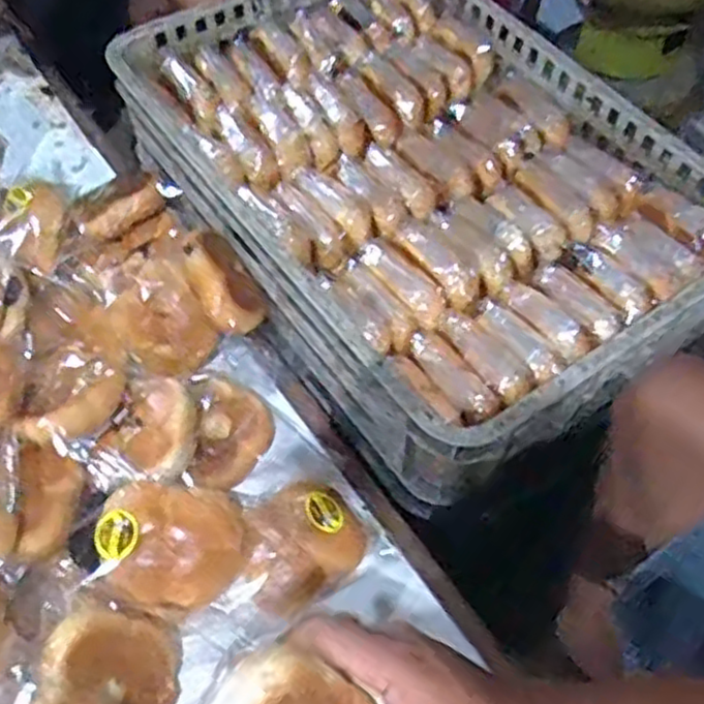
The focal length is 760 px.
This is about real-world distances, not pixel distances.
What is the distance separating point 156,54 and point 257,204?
0.812 feet

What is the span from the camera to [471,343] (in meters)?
0.65

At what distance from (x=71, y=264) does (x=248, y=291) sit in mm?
211

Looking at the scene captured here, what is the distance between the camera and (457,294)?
0.68 metres

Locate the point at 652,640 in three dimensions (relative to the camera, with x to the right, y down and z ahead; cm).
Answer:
(21.0, 20.2, 51.8)

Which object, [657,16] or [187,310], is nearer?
[187,310]

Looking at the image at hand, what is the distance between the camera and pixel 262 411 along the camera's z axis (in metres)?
0.73

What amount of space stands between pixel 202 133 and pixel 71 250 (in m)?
0.18

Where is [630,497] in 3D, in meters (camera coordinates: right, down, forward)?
(0.215, 0.113, 0.577)

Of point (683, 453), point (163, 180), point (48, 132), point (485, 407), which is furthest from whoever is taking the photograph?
point (48, 132)

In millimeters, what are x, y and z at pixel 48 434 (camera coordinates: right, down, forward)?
(-251, 69, 630)

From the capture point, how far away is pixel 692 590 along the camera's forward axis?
0.49 m

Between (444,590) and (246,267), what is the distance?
13.95 inches

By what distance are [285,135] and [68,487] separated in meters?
0.40

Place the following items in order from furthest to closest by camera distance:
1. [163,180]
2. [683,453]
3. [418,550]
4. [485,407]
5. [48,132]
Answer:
[48,132] > [163,180] > [418,550] > [485,407] > [683,453]

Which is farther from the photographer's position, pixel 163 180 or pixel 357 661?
pixel 163 180

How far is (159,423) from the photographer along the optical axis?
0.68m

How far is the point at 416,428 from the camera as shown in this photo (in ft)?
1.92

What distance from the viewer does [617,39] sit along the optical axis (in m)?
1.18

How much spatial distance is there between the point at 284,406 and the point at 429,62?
1.380ft

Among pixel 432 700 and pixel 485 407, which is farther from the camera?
pixel 485 407

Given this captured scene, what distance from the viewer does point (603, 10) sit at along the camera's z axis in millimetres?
1137

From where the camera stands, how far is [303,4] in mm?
894
